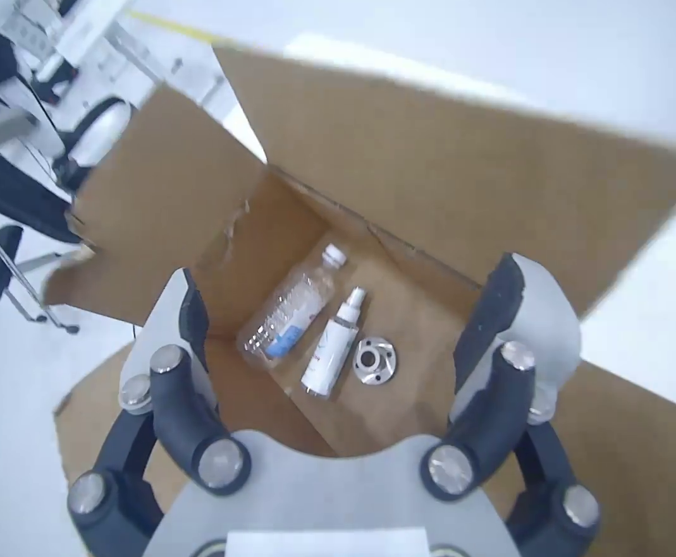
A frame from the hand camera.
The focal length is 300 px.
The point at (288, 143) and the point at (201, 257): which is further from the camera?
point at (201, 257)
What's the 3D distance the point at (553, 67) to the point at (288, 143) (cm)? Just the number.
125.8
Judging by depth only, is the point at (308, 290) nearer to the viewer than the point at (320, 74)? Yes or no?
No.
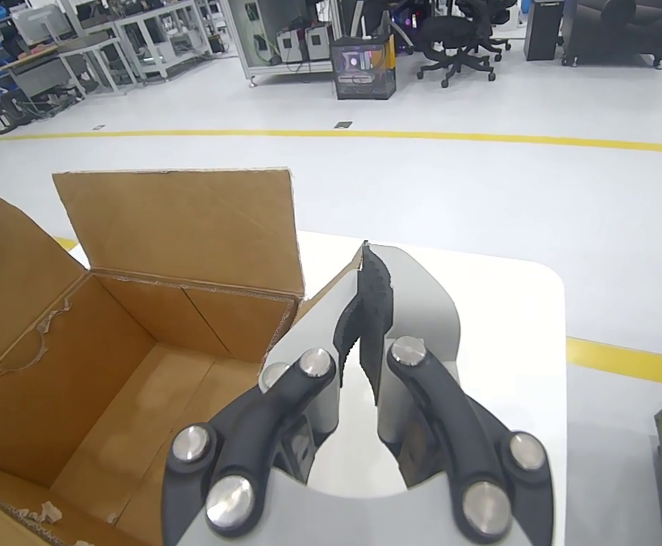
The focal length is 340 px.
The point at (582, 302) and the point at (298, 112): which is further from the camera?
point at (298, 112)
What's the 3D distance the point at (44, 35) to the point at (582, 302) (cm)? Just the number.
601.3
Judging by depth only, is the point at (429, 43) nearer to the viewer than the point at (478, 428)? Yes or no?
No.
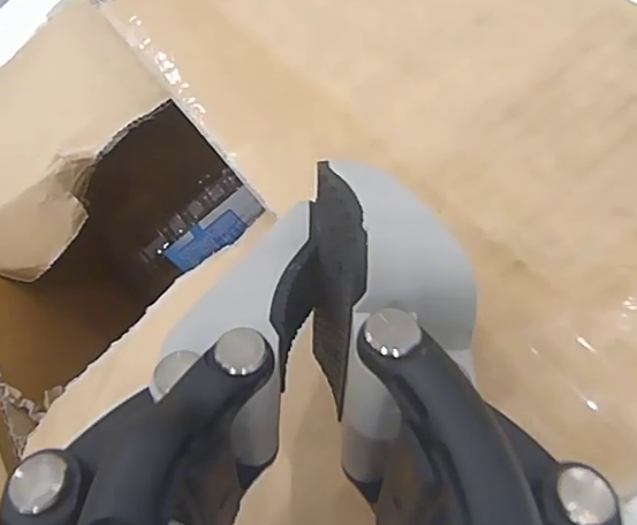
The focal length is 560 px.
The point at (465, 484) and the point at (469, 229): which is further from the camera?
point at (469, 229)
What's the 3D distance the point at (449, 190) to the point at (249, 410) (cm)? Just the number.
8.4
Judging by depth only, is the point at (553, 502) nearer to the viewer than the point at (449, 190)? Yes or no?
Yes.
